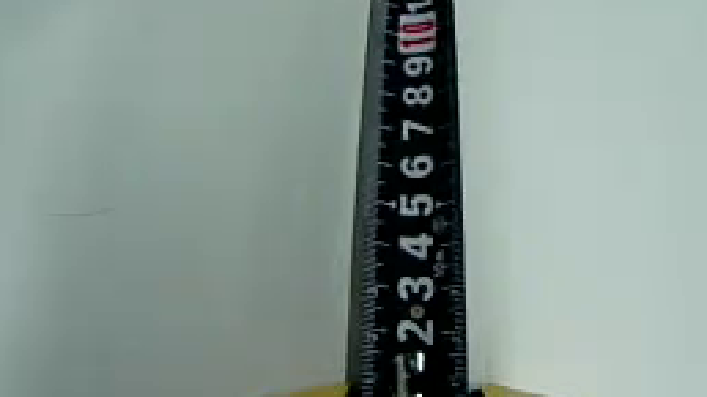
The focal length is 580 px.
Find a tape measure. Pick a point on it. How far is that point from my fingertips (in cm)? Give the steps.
Where the fingertips would meet: pixel (419, 381), depth ~ 12.5 cm
Tape measure: pixel (412, 346), depth ~ 11.7 cm
Ahead = object depth - fingertip depth = 11.7 - 12.5 = -0.8 cm
Right of the fingertips ~ -0.2 cm
Down from the fingertips ~ -1.3 cm
Straight-line distance = sqrt(ahead**2 + right**2 + down**2) = sqrt((-0.8)**2 + (-0.2)**2 + (-1.3)**2) = 1.5 cm
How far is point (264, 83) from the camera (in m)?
0.165
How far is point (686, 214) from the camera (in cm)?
14.7
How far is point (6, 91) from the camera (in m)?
0.164
